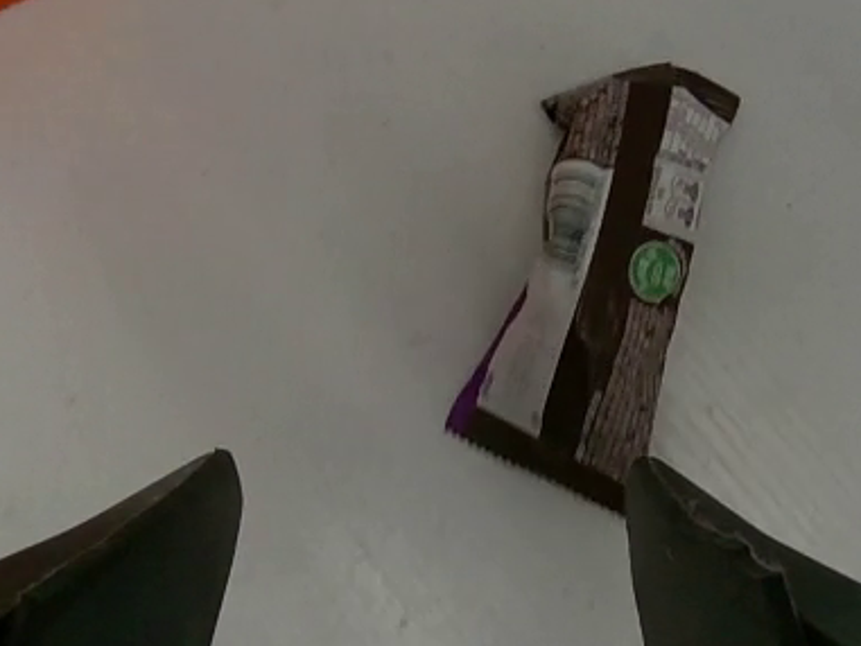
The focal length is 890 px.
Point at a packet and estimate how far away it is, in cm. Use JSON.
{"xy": [561, 398], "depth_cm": 25.5}
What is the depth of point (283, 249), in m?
0.28
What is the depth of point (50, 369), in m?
0.29
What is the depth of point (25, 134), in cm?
29.6
